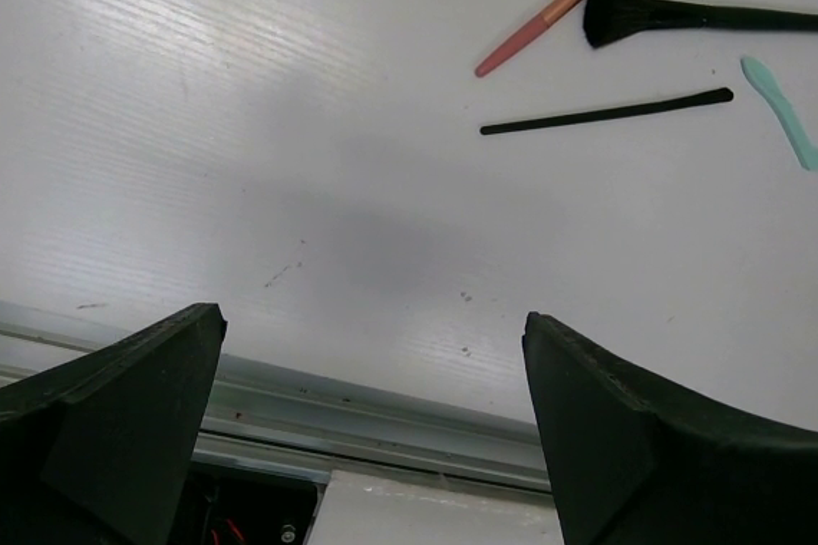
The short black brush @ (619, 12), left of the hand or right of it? Right, I think.
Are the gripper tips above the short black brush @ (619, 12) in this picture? No.
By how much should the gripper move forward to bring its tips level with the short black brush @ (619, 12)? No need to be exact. About 10 inches, forward only.
